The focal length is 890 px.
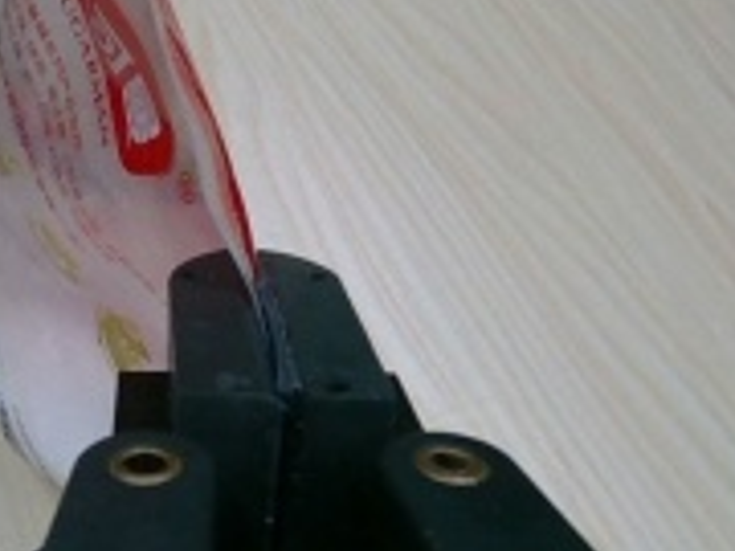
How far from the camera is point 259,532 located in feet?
0.268

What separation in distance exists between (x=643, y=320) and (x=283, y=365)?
30.3 centimetres

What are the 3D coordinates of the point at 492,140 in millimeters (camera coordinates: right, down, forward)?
(50, -57, 393)

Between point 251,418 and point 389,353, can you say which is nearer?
point 251,418

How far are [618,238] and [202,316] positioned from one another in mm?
316

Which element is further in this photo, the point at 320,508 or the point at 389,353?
the point at 389,353

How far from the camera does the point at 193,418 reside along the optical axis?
78 mm

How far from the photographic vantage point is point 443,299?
0.343m

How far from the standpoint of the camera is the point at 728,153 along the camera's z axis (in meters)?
0.433

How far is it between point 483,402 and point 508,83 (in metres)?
0.158

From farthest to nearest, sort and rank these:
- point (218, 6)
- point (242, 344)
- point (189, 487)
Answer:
point (218, 6), point (242, 344), point (189, 487)

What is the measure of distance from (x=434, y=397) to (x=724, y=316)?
0.132m

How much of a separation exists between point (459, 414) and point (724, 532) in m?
0.096

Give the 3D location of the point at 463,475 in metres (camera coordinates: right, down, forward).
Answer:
(0.007, 0.016, 0.074)

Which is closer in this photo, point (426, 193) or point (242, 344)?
point (242, 344)

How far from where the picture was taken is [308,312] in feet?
0.311

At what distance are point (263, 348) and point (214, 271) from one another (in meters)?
0.025

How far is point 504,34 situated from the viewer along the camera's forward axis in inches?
16.94

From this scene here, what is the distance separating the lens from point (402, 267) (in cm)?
34.5

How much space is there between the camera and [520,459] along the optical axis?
320mm

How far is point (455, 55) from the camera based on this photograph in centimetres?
41.3

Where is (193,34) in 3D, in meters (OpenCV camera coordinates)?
(-0.074, -0.103, 0.373)

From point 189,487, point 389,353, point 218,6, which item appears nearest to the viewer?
point 189,487
